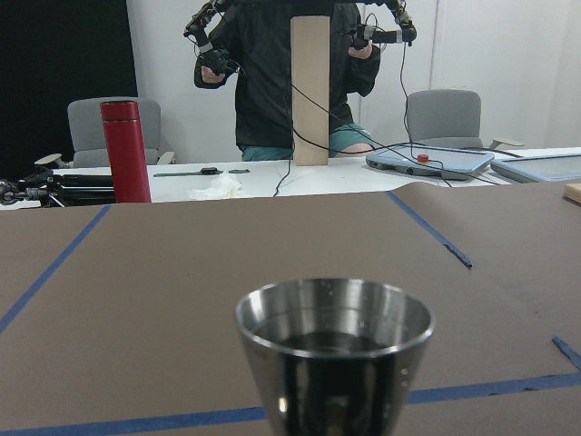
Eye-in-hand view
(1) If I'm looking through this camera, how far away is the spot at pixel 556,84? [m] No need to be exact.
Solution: I'd estimate 2.6 meters.
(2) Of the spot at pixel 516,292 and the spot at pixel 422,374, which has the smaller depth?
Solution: It looks like the spot at pixel 422,374 is nearer.
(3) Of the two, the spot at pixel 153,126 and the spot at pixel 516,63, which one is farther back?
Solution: Looks like the spot at pixel 516,63.
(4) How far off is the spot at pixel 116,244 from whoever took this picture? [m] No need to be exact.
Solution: About 0.5 meters from the camera.
